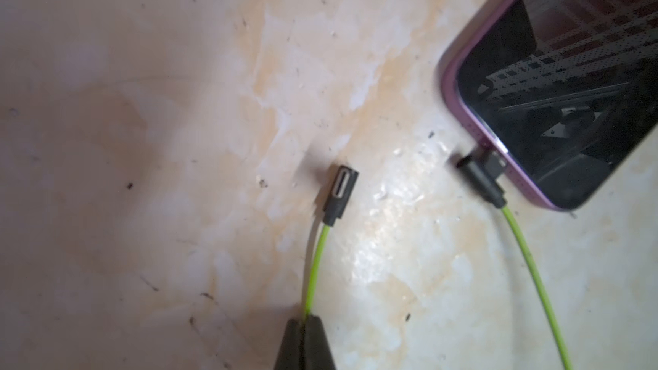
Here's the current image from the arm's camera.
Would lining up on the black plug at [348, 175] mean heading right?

Yes

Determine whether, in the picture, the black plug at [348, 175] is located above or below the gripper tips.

Above

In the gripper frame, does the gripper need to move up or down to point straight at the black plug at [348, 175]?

up

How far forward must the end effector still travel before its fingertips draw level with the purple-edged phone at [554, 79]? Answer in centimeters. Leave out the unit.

3.5

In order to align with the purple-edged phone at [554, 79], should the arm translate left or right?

right

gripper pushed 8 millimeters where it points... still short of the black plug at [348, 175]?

Yes

